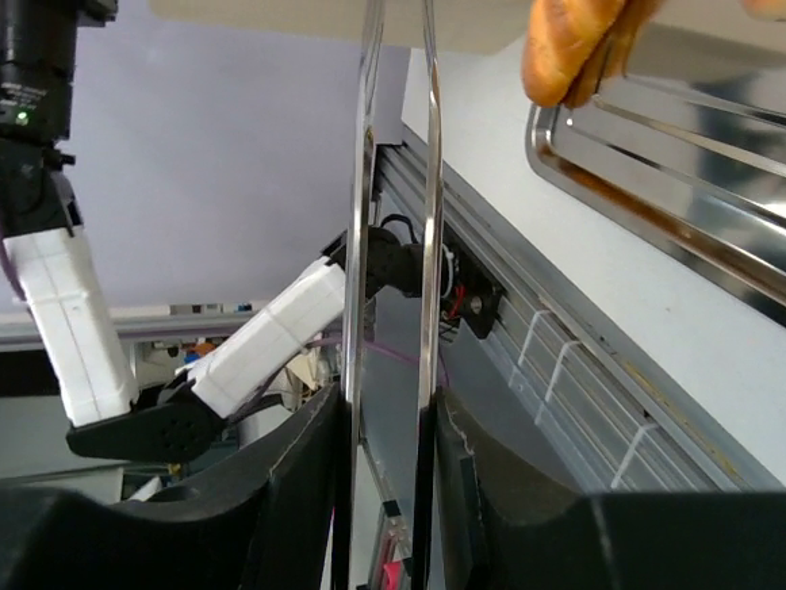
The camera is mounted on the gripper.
Along where the gripper points, the separation between its tips and the bread loaf @ (566, 27) is 32 cm.
In this image, the bread loaf @ (566, 27) sits on the gripper's right.
